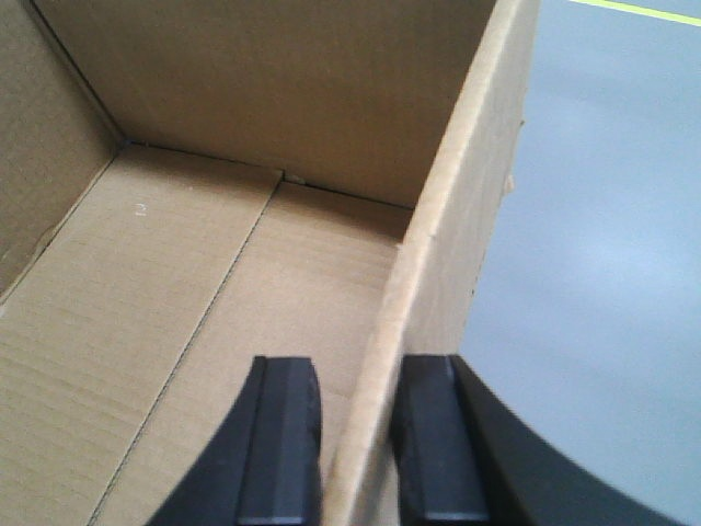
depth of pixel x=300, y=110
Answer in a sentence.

The camera is separated from pixel x=300, y=110 by 31 centimetres.

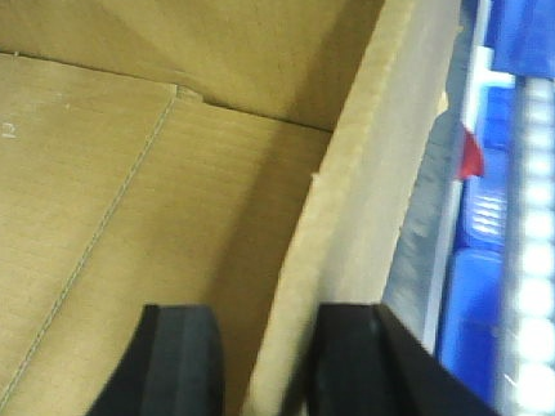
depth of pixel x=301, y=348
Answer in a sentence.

The camera is separated from pixel x=301, y=348 by 10 centimetres.

